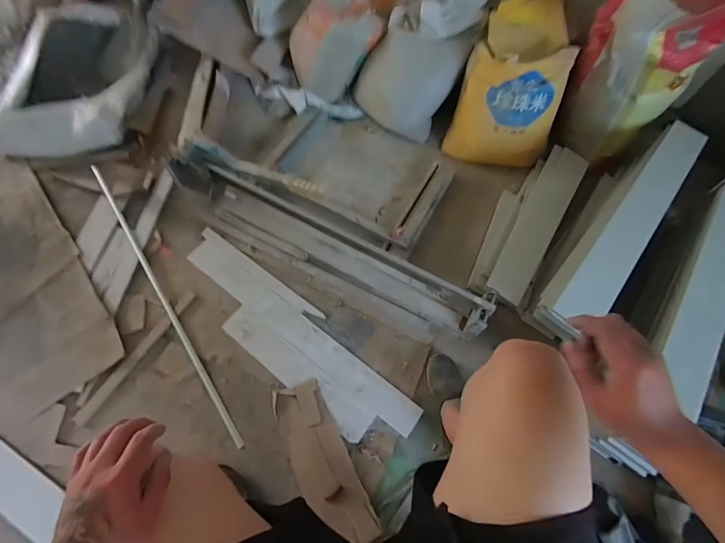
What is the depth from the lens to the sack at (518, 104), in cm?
115.9
